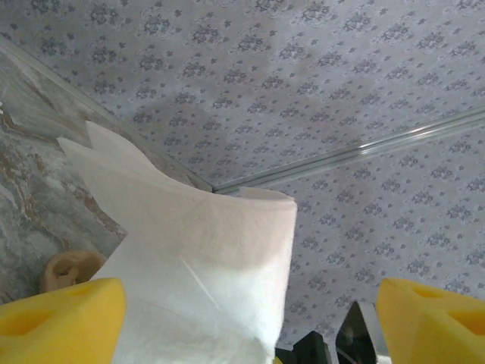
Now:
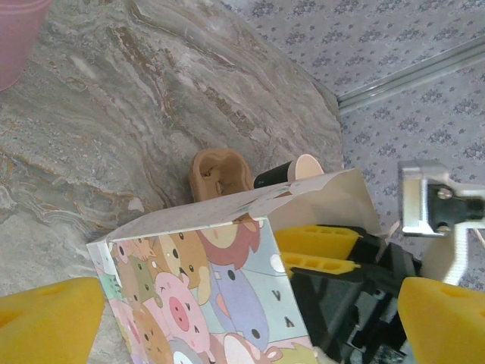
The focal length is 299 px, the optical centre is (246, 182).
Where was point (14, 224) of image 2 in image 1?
out of view
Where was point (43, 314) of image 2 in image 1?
on the gripper
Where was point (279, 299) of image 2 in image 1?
moved
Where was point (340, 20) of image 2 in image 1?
[208, 134]
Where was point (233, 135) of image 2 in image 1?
[99, 231]
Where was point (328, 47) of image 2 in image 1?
[200, 150]
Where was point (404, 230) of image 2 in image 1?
moved
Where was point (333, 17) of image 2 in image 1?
[202, 131]
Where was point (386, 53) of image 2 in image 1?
[247, 159]
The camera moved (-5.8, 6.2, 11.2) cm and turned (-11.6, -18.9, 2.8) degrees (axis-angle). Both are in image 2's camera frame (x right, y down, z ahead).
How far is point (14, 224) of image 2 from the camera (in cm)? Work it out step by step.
Same point in image 1: out of view, so can't triangulate
Estimated depth ≈ 28.2 cm
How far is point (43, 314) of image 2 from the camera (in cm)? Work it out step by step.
Same point in image 1: it moves with the camera, so can't triangulate
Estimated depth ≈ 6.8 cm
